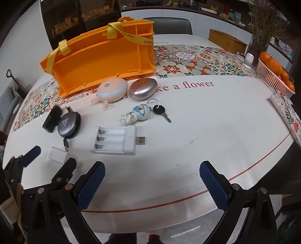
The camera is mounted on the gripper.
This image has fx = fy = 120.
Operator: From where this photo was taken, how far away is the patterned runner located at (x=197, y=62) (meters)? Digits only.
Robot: 0.331
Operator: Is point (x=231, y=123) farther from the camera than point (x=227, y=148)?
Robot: Yes
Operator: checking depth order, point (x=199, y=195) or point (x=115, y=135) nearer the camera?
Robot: point (x=199, y=195)
